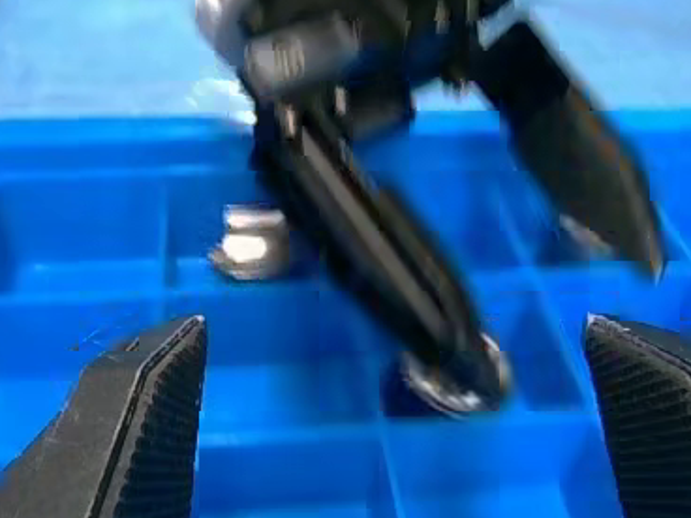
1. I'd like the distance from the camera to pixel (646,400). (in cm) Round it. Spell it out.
nine centimetres
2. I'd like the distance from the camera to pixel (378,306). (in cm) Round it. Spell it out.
fifteen centimetres
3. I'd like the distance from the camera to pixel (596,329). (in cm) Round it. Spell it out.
ten centimetres
